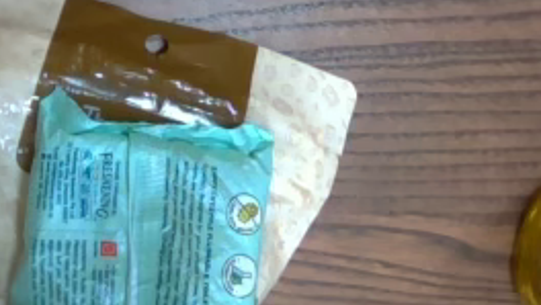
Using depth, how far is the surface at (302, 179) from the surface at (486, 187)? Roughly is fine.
Taking depth into account, the surface at (302, 179) and the surface at (486, 187) are 8 centimeters apart.
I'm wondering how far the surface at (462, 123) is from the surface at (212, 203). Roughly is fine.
The real-world distance between the surface at (212, 203) and the surface at (462, 123) is approximately 12 centimeters.
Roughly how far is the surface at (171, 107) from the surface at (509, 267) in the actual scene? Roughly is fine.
The distance separating the surface at (171, 107) and the surface at (509, 267) is roughly 16 centimeters.
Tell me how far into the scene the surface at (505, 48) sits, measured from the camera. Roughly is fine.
Along the camera's viewing axis, the surface at (505, 48) is 27 centimeters out.
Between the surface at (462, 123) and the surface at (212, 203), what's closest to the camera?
In this photo, of the surface at (462, 123) and the surface at (212, 203), the one closer to the camera is the surface at (212, 203).
